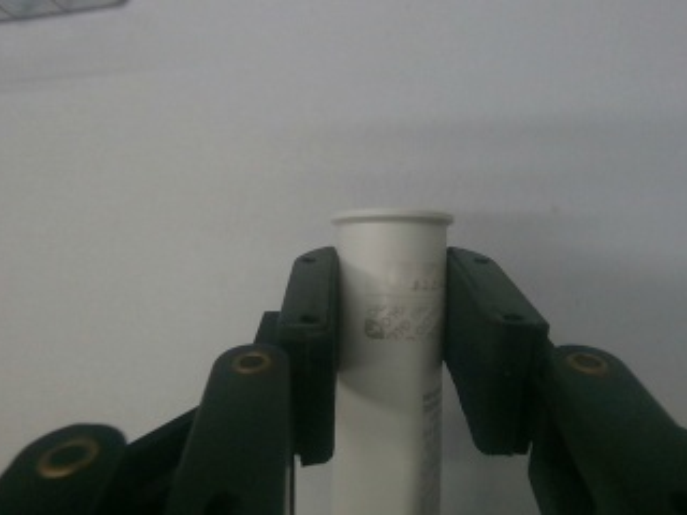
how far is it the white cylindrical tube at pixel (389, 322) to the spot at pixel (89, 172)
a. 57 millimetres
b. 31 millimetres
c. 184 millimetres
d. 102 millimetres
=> c
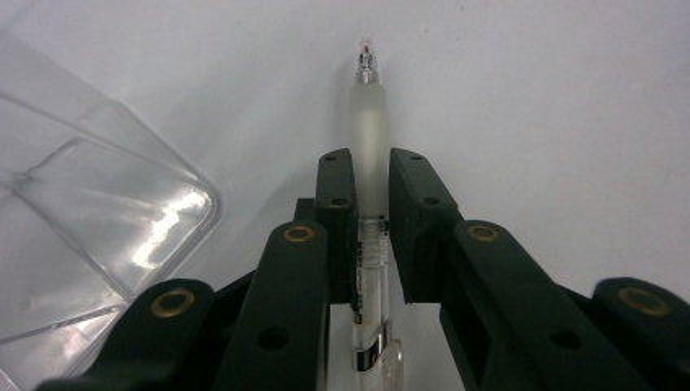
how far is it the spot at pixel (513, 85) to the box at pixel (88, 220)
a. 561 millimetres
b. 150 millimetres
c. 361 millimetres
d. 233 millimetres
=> b
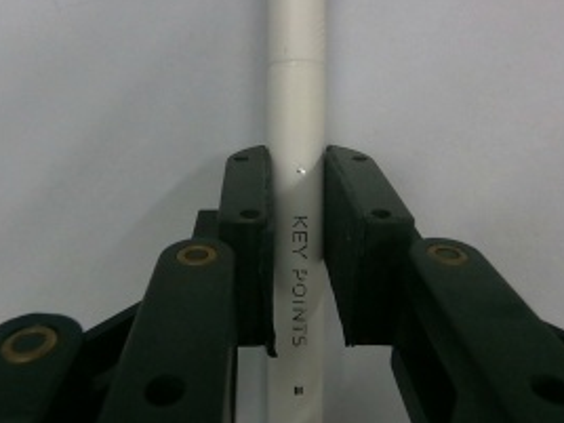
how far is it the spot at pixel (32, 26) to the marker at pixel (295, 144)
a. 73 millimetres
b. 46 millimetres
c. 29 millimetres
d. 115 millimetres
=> a
